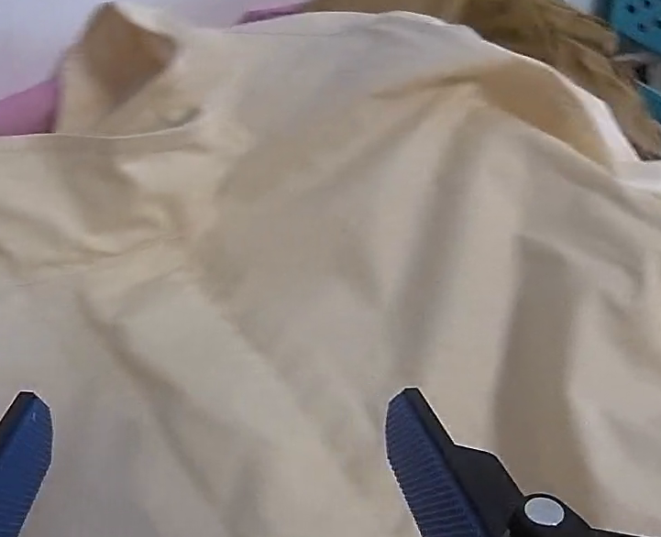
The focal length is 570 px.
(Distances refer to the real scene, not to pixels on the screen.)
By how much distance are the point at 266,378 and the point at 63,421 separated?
8.2cm

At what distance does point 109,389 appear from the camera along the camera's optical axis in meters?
0.201

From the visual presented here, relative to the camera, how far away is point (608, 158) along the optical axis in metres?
0.293

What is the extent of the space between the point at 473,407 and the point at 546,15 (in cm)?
33.7

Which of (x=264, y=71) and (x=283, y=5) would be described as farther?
(x=283, y=5)

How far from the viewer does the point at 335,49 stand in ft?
0.901

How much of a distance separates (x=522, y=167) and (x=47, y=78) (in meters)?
0.273

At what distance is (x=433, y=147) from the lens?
10.99 inches

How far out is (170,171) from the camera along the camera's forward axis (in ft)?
0.765

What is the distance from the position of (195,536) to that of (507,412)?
13.3 cm

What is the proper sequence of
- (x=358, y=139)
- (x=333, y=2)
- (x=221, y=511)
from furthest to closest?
(x=333, y=2), (x=358, y=139), (x=221, y=511)

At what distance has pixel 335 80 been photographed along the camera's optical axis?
0.271 metres

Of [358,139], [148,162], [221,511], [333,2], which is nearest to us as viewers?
[221,511]

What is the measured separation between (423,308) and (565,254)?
0.263 ft

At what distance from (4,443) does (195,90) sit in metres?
0.192

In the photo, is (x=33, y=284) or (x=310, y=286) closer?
(x=33, y=284)

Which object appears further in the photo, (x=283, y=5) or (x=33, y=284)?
(x=283, y=5)

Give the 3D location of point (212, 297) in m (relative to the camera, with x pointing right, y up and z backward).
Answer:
(-0.051, -0.013, -0.242)

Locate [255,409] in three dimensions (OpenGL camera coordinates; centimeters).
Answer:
(-2.9, -5.6, -21.8)

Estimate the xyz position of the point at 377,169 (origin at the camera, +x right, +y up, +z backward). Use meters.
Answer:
(0.023, 0.047, -0.271)

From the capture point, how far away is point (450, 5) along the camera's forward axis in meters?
0.359

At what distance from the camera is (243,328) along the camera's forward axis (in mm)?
238

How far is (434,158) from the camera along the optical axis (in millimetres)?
278
